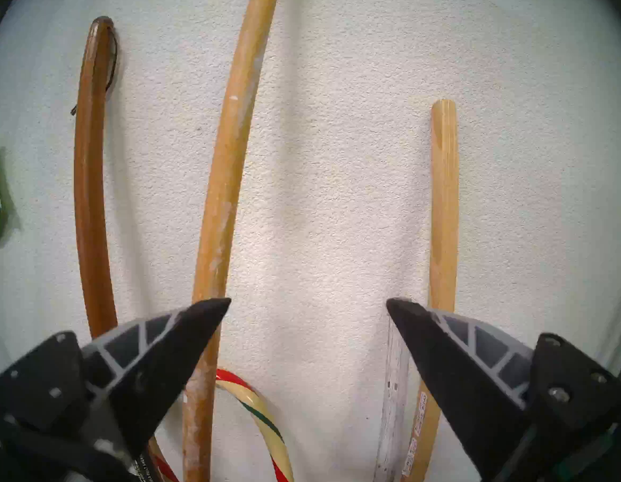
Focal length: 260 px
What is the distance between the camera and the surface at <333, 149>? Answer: Roughly 10.9 in.
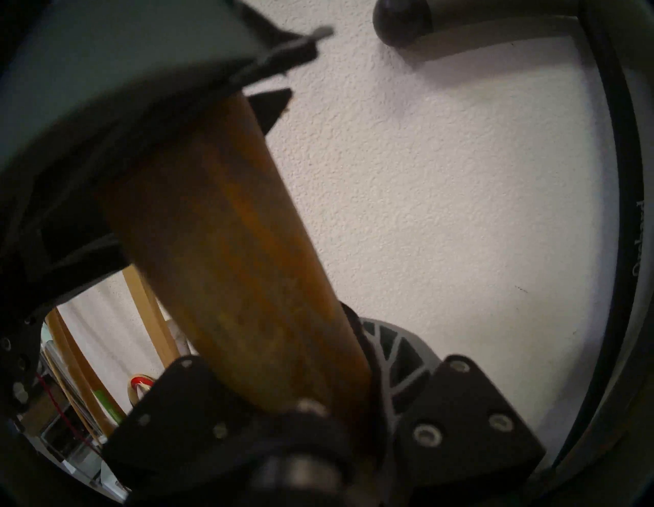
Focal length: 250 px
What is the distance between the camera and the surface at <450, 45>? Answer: Roughly 6.6 in.
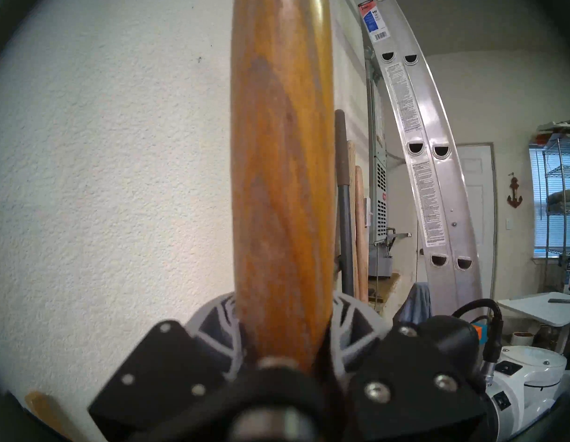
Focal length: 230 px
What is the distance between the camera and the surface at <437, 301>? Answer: Roughly 21.6 in.
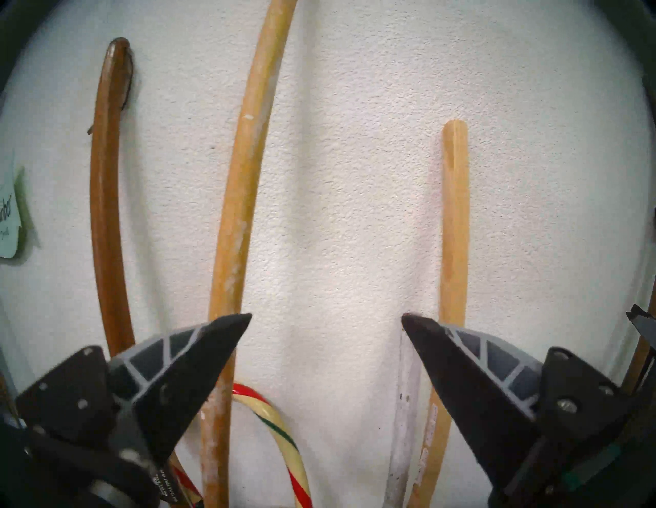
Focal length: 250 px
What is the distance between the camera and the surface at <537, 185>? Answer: Roughly 11.0 in.
